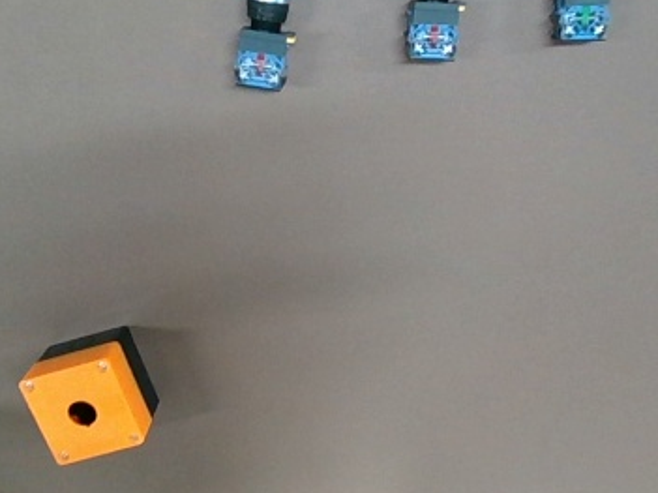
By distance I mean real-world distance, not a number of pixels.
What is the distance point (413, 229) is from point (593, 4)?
21.1 cm

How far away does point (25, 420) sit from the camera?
630 mm

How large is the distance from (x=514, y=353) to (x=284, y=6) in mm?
338

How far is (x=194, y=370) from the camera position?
2.027 feet

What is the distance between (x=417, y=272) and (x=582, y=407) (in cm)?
20.2

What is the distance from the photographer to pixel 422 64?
544 mm

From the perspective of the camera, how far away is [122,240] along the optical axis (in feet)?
1.913

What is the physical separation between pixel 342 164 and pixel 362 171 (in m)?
0.017

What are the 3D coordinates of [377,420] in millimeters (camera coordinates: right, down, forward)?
(44, 154, 635)

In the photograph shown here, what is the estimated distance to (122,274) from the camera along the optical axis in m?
0.592

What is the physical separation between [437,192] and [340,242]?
0.087 m

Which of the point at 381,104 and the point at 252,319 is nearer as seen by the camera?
the point at 381,104

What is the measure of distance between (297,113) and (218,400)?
0.831 ft

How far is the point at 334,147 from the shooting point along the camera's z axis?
56.2 cm

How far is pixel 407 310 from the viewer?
60.3 centimetres

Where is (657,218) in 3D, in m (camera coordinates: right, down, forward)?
(0.270, -0.023, 0.580)

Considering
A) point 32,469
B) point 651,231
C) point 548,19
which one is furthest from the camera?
point 32,469

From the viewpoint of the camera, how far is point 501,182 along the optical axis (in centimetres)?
57.1

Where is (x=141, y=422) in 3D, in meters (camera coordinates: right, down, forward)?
(-0.146, 0.138, 0.571)

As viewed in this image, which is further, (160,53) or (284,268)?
(284,268)

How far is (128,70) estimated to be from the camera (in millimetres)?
545

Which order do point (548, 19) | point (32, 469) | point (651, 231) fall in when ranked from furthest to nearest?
point (32, 469) → point (651, 231) → point (548, 19)

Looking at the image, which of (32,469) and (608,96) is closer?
(608,96)
